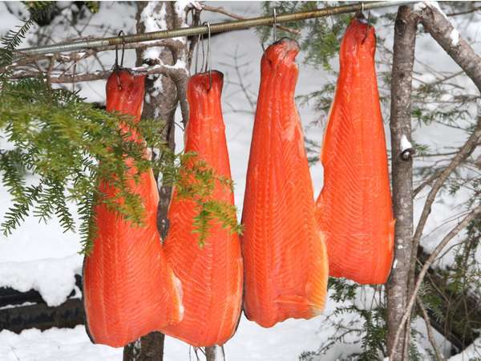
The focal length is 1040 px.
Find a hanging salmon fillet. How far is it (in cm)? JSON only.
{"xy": [280, 204], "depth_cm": 161.4}
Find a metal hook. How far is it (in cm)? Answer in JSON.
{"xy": [208, 57], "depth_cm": 152.8}
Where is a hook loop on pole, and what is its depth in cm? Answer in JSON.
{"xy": [117, 51], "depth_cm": 155.0}
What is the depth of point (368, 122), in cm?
165.3
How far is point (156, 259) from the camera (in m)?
1.592
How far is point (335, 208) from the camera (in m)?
1.676
